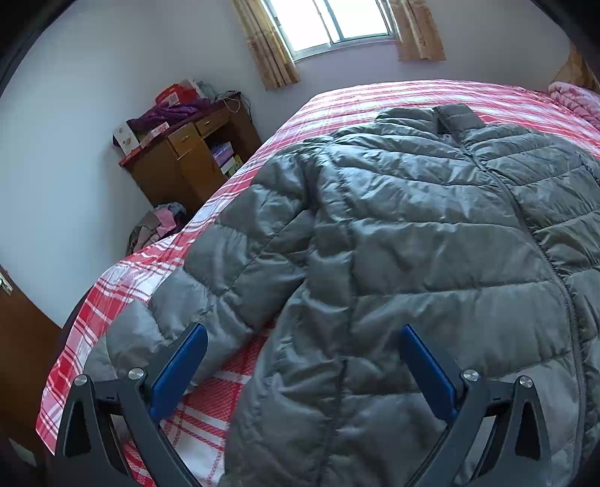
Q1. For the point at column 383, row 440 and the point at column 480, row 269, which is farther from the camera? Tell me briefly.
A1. Farther: the point at column 480, row 269

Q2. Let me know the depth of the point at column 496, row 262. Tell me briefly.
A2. I'd say 111 millimetres.

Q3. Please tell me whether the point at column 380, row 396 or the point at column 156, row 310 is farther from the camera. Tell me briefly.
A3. The point at column 156, row 310, it's more distant.

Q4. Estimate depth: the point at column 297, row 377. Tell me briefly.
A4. Its depth is about 110 millimetres.

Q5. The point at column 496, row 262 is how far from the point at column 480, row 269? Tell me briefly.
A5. Around 16 millimetres, point to point.

